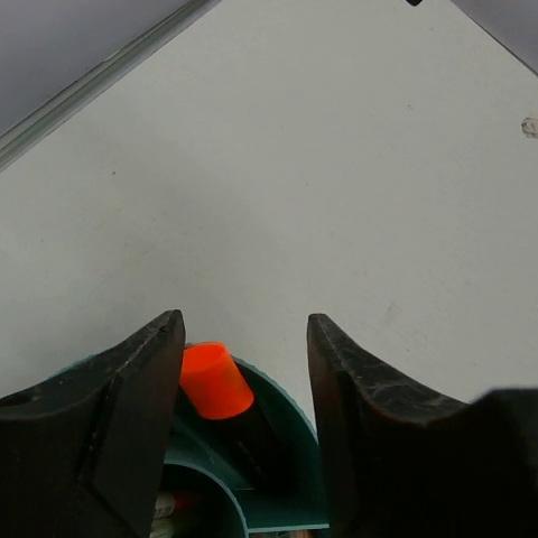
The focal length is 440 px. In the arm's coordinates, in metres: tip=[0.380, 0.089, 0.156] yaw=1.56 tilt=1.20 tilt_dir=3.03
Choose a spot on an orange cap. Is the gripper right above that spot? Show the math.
Orange cap: pixel (214, 386)
Where the gripper would land: (197, 364)
Offset right in the picture ≈ -0.004 m
Offset up in the picture ≈ -0.019 m
Picture right, in the arm's axes = (cos(yaw), sin(yaw)) = (cos(1.56), sin(1.56)) = (0.011, 1.000)
Picture up, in the arm's axes = (-sin(yaw), cos(yaw)) = (-1.000, 0.011)
Move = offset right × picture right + offset up × picture up = -0.004 × (0.011, 1.000) + (-0.019) × (-1.000, 0.011) = (0.019, -0.004) m
Target = tip + move = (0.380, 0.089) + (0.019, -0.004) = (0.399, 0.085) m
Distance to move = √(0.019² + (-0.004)²) = 0.019 m
Lined up (within 0.02 m)? 0.019 < 0.02, so yes
